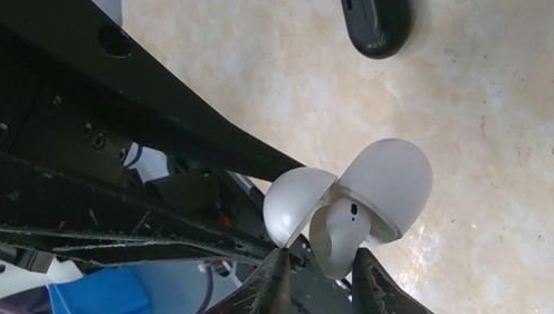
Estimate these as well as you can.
How far is the point at <296, 178> to the point at <248, 191> (meters)?

approximately 0.328 m

Which is further off, the point at <104, 106> or the point at <248, 191>?

the point at <248, 191>

Measured from the camera, is the point at <527, 155> farther than the point at <296, 178>?

yes

Are the camera and the point at <233, 243> separated by more than 0.086 m?

yes

Which one is closer up, the point at <342, 151> or the point at <5, 66>?

the point at <5, 66>

Taking depth into account, what's the distance between the point at <527, 155> and the point at <233, 243> (meters)?

approximately 0.157 m

How much is the distance from the point at <342, 151> to the point at <5, 66> (meters)?

approximately 0.234 m

